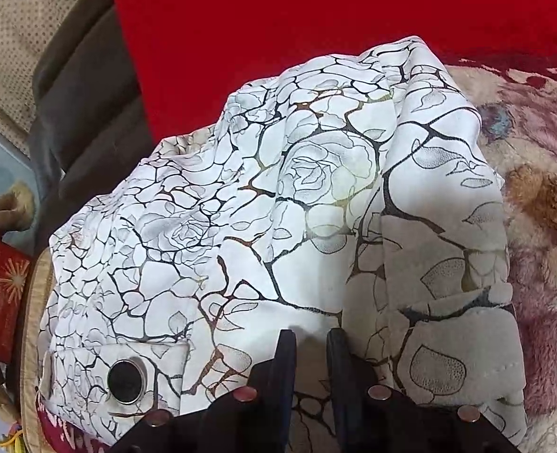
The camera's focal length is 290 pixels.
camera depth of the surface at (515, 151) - 129mm.
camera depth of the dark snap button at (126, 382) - 136mm.
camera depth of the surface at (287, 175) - 170mm.
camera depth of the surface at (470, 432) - 47mm.
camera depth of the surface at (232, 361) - 128mm.
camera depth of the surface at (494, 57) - 214mm.
